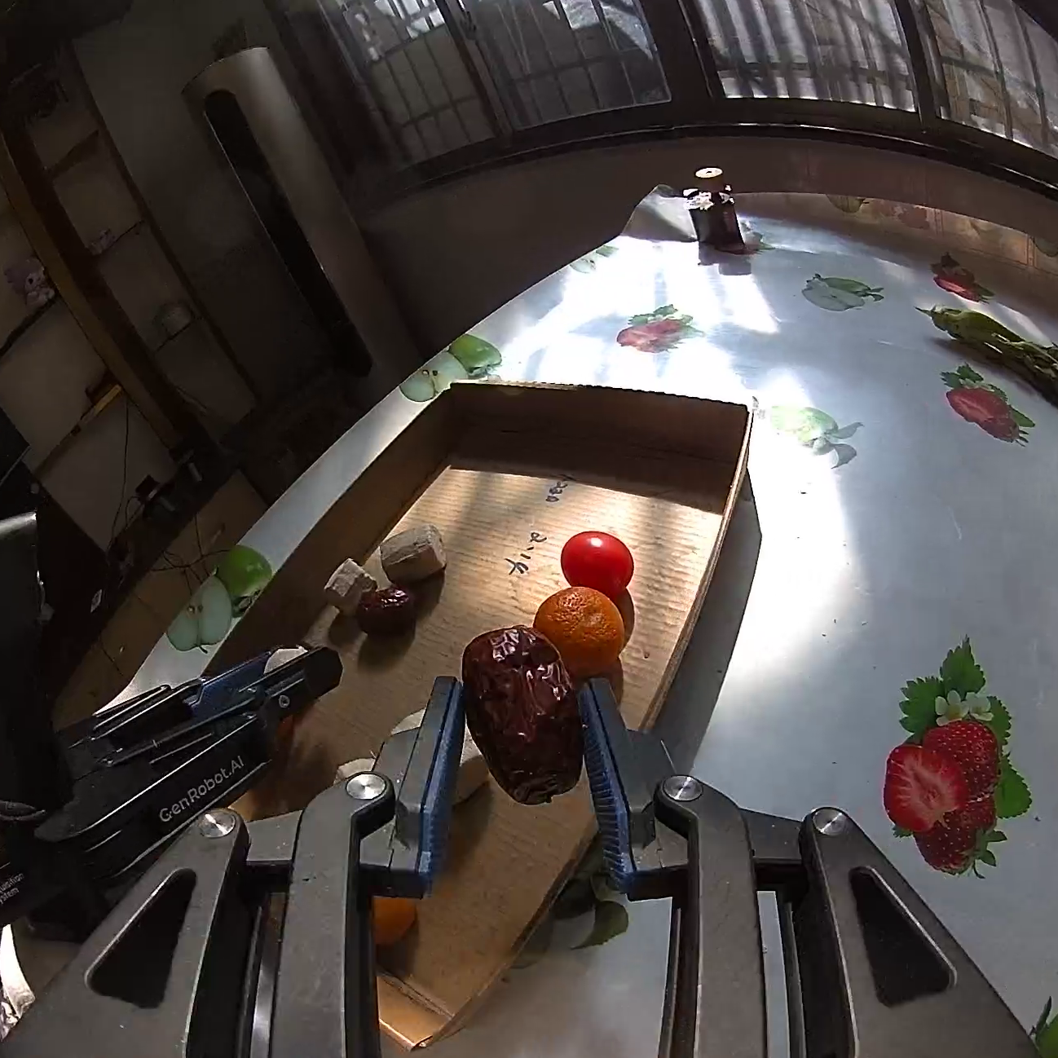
### In the camera's frame, with x right, y down, z forward, what is the (x, y, z) position of the wrinkled dark red date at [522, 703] in centimetres?
(0.1, 3.3, 11.2)

### With the camera at the origin and axes x right, y down, z forward, what are the coordinates of the beige chunk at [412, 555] in centimetres?
(-5.2, -0.3, 24.9)

